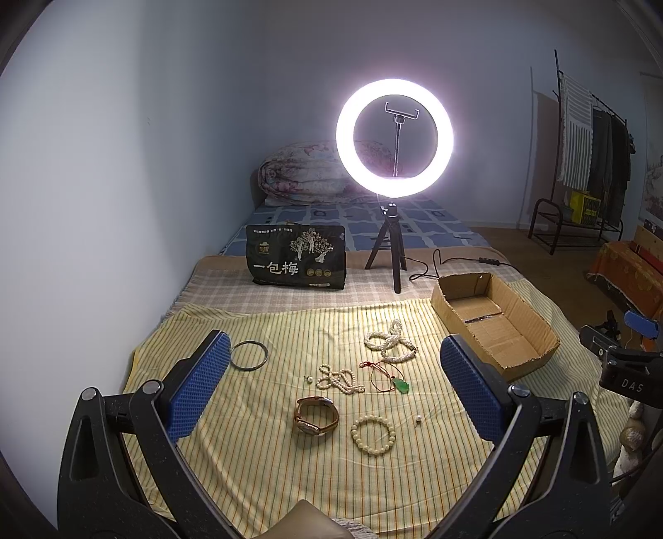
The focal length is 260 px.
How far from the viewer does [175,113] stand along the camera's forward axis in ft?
1.597

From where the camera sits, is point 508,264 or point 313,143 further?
point 313,143

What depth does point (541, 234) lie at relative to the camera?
5.715 feet

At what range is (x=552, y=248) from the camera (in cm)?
141.6

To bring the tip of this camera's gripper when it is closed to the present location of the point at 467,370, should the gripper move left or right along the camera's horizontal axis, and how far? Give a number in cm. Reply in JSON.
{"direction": "right", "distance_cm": 5.2}

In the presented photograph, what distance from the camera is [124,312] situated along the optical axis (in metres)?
0.353

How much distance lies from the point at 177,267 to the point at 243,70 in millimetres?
1007

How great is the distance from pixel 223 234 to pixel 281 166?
49.7 centimetres

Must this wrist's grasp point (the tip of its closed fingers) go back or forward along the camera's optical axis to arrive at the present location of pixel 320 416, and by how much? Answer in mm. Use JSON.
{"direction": "forward", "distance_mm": 181}

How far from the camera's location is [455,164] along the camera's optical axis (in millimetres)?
1673

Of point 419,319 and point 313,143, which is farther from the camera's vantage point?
point 313,143

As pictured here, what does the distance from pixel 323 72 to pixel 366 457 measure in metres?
1.784

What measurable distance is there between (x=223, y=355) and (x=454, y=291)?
52.9 centimetres

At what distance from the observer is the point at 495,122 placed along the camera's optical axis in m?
1.479

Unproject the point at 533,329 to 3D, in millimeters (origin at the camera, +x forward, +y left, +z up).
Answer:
(376, -395, -133)

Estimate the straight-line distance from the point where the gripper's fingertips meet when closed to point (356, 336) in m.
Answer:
0.342

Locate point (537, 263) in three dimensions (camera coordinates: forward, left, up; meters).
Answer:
(1.354, -1.423, -0.006)

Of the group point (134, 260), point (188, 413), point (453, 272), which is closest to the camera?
point (188, 413)

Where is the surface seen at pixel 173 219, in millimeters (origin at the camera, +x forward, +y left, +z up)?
(547, 398, 108)

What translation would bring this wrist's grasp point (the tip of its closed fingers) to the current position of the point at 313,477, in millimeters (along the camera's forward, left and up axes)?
(98, 23, -228)

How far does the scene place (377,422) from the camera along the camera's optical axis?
0.298 meters

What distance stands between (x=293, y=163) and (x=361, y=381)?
1.086 m

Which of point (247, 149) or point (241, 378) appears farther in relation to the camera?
point (247, 149)

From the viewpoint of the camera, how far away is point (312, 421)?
304 mm

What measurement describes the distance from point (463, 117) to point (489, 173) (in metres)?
0.508

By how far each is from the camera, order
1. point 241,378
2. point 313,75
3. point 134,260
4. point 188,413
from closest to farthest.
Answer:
point 188,413
point 241,378
point 134,260
point 313,75

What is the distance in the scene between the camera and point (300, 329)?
471mm
